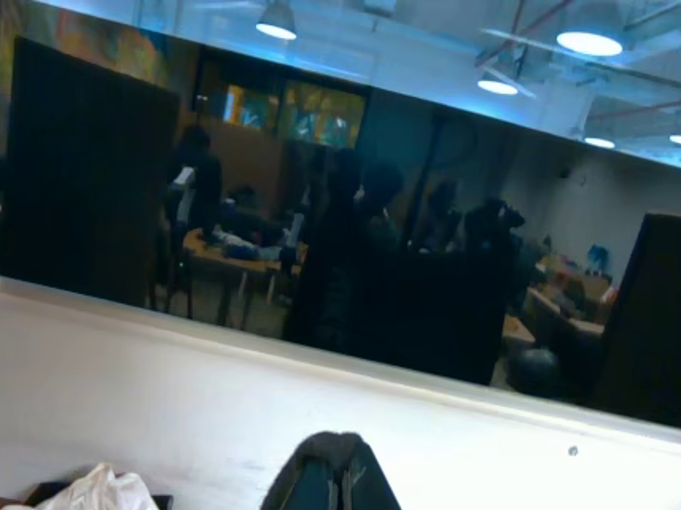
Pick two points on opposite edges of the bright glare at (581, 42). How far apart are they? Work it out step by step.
True size ≈ 10.8 cm
Edge pixels: (557, 37), (621, 50)
Apparent size = √((621 - 557)² + (50 - 37)²) = 65 px
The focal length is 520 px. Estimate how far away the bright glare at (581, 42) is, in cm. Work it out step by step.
Distance from the camera = focal length × true size / apparent size = 520 × 10.8 / 65 = 86.4 cm
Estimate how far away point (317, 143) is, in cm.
82.1
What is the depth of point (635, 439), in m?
0.869
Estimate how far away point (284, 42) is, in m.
0.815
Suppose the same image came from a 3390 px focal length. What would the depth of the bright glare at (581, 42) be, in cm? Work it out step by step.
Distance from the camera = focal length × true size / apparent size = 3390 × 10.8 / 65 = 563.3 cm
